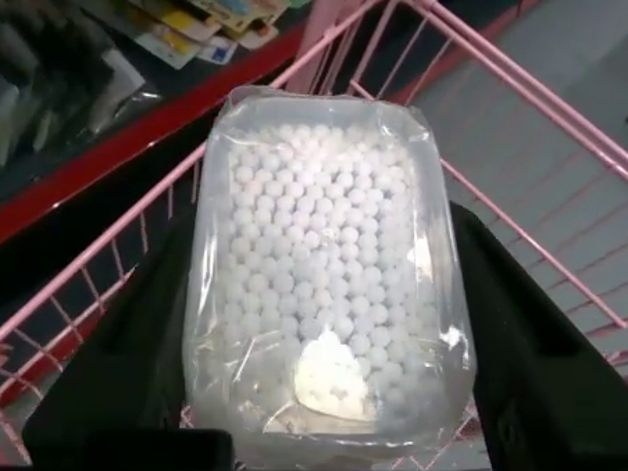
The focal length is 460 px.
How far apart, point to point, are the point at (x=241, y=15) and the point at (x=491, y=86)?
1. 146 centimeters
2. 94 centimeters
2

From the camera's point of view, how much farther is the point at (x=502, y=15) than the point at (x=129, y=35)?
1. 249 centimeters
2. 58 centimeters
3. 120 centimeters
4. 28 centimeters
2

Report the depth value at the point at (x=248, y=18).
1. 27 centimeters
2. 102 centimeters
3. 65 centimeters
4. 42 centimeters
3

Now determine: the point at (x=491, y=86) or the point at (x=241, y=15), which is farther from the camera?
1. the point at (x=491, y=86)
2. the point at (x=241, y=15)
1

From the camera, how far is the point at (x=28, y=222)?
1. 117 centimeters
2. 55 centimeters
2

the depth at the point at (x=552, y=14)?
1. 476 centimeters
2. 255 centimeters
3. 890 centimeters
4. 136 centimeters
4

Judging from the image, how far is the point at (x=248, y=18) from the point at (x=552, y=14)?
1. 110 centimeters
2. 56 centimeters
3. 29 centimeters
1

